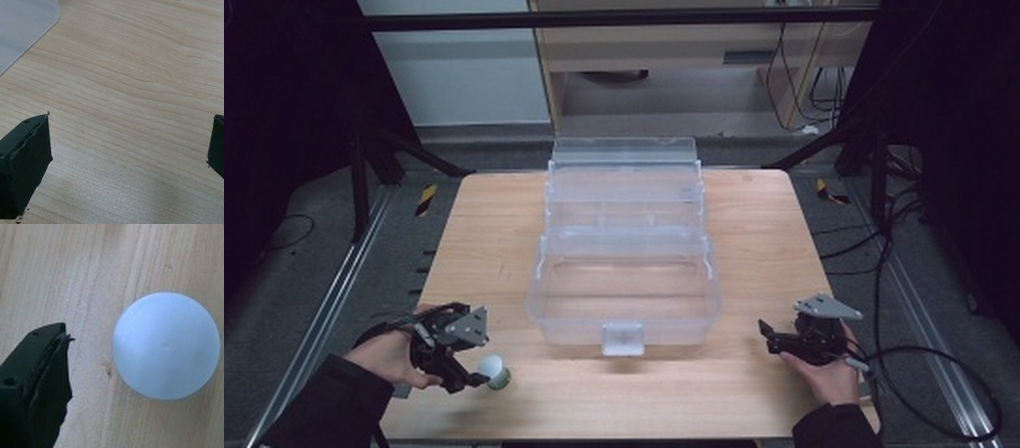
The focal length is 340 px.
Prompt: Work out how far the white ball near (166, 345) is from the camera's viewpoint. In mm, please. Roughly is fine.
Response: roughly 125mm

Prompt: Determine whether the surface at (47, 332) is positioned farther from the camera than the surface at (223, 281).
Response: no

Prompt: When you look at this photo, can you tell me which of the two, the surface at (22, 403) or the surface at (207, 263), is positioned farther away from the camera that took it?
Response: the surface at (207, 263)

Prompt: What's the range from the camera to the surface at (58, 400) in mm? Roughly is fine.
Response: roughly 92mm

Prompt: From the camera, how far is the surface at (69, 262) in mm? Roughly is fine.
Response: roughly 183mm

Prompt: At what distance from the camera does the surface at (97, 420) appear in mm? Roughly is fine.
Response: roughly 181mm

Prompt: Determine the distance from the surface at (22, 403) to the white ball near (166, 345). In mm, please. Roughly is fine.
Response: roughly 67mm

